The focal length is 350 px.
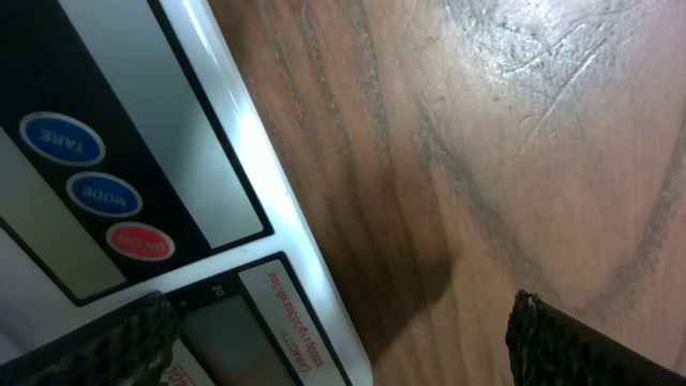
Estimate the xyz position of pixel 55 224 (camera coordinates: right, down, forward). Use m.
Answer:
(-0.069, 0.007, 0.082)

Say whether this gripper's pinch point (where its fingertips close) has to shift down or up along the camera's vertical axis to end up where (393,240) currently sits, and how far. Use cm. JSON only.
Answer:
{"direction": "up", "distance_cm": 1.8}

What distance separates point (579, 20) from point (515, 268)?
7.7 centimetres

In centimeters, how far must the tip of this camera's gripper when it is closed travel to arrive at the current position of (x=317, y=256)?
1.8

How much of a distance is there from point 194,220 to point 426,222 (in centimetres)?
6.8

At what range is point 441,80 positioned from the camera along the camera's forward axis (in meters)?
0.09

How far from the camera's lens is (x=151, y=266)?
0.298ft

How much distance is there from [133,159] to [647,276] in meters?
0.17

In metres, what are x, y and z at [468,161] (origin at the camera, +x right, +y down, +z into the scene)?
(0.036, -0.009, 0.102)

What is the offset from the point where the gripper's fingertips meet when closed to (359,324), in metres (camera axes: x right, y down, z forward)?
(0.006, 0.014, 0.033)

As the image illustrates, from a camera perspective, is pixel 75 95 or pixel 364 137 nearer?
pixel 75 95

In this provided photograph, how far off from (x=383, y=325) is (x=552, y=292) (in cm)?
6.3

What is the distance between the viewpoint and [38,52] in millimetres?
68

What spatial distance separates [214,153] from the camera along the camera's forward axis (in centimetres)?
8.2

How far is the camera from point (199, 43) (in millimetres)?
73

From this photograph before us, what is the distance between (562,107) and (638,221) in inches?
2.04

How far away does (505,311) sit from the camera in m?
0.13

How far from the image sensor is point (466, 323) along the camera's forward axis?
13.0 cm

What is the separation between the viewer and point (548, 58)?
0.09 m

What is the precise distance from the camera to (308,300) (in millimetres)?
102

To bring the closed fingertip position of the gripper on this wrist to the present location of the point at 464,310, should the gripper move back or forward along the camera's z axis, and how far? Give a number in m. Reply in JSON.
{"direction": "forward", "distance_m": 0.032}

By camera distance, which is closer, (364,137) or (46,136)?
(46,136)

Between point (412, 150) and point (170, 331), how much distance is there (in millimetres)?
85

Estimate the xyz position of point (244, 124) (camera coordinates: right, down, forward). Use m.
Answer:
(-0.024, -0.016, 0.081)
